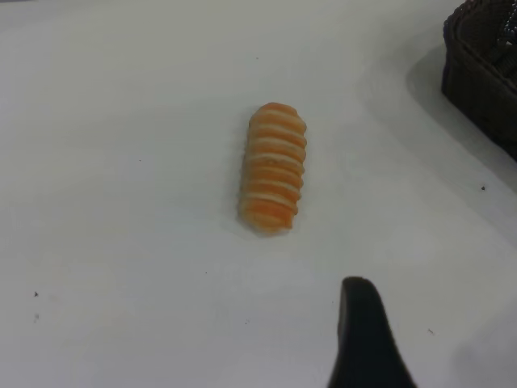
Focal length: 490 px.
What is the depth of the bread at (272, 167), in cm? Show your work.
Real span ≈ 6.1 cm
Edge pixels: (244, 164), (303, 171)
Span in pixels = √((303 - 244)² + (171 - 164)²) = 59 px
Depth = focal length · real span / span in pixels = 490 · 6.1 / 59 = 50.7 cm
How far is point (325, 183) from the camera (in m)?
0.542
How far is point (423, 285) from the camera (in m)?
0.504
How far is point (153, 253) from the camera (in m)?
0.483
